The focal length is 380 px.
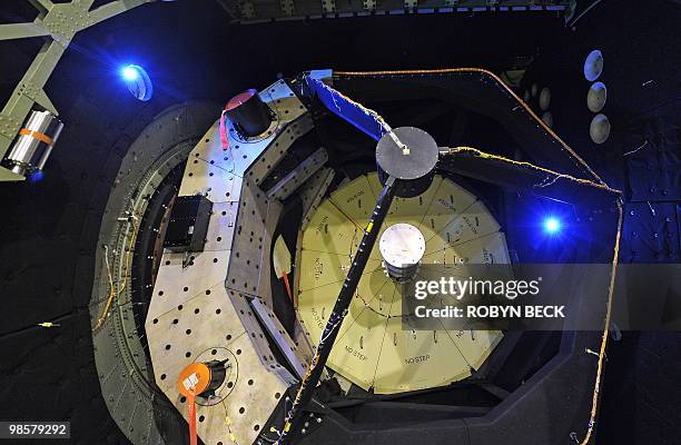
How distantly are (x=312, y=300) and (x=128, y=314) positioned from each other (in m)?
1.72

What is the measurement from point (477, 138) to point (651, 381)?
106 inches

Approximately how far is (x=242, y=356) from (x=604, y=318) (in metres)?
2.24

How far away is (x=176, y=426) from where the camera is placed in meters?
2.61

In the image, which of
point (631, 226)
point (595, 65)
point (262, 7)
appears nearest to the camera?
point (631, 226)

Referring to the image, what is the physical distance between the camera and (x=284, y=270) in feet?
11.9

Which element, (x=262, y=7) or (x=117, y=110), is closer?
(x=117, y=110)

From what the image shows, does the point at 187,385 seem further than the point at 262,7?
No

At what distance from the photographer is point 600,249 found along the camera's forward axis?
8.37 ft

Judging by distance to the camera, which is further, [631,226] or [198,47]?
[198,47]

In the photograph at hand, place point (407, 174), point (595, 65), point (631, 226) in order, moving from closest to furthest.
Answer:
point (407, 174) < point (631, 226) < point (595, 65)

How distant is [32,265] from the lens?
1.96m

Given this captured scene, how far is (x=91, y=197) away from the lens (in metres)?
2.30

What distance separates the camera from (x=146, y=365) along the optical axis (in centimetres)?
274

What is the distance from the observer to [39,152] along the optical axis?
186 centimetres

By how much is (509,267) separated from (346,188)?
1.89 meters

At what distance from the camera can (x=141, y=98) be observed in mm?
2719

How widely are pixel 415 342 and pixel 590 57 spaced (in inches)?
111

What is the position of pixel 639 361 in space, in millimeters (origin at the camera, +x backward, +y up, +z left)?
(-2379, -868, -1871)

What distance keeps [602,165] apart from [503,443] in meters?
2.02

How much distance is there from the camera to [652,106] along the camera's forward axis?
7.97ft

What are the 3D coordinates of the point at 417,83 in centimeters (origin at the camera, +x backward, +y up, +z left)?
(-336, 122, -68)

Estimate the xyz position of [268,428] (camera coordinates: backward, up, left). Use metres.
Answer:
(-2.14, -1.16, 0.40)
